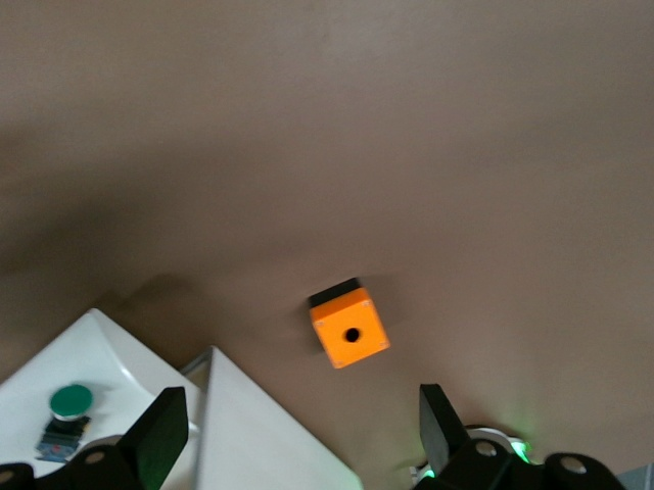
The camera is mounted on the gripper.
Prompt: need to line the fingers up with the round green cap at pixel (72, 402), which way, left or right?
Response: Confirmed: left.

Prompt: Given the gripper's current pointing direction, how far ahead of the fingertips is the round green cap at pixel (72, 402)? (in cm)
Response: That'd be 22.5 centimetres.

